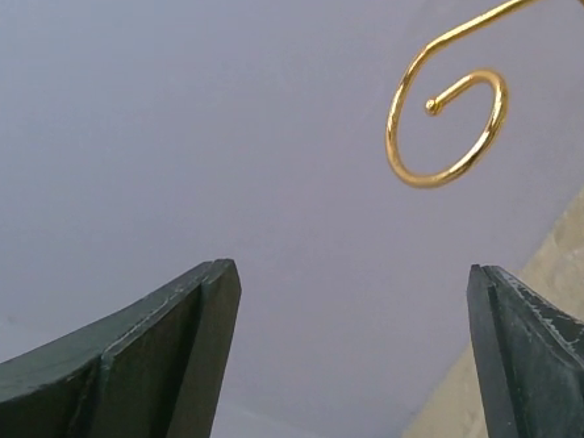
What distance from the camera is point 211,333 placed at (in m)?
0.127

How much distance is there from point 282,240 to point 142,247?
0.114 meters

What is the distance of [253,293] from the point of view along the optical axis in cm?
51.9

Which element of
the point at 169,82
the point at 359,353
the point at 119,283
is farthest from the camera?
the point at 359,353

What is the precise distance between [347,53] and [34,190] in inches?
10.31

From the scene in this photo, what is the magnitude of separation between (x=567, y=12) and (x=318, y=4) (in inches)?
9.09

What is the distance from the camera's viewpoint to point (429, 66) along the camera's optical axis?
1.546ft

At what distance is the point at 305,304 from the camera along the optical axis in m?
0.532

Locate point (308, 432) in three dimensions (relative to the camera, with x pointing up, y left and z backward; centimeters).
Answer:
(-21.4, -1.9, -58.2)

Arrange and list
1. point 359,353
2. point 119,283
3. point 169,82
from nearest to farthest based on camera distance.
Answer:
point 169,82 → point 119,283 → point 359,353

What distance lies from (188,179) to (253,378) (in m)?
0.202

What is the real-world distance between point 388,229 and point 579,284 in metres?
0.183

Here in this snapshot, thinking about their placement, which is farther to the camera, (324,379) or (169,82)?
(324,379)

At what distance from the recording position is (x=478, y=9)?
1.510 feet

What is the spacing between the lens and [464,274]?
552mm

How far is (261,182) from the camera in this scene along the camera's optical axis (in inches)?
19.01

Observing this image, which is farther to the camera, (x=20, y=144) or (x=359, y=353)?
(x=359, y=353)

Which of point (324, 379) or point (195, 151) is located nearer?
point (195, 151)

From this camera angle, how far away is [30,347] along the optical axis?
476mm

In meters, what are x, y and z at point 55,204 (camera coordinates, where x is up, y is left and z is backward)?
(0.012, 0.177, -0.464)

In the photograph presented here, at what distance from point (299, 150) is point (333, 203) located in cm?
5.8

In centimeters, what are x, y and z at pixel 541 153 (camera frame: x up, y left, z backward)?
(6.3, -24.2, -51.7)

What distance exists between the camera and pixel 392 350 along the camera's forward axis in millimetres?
570
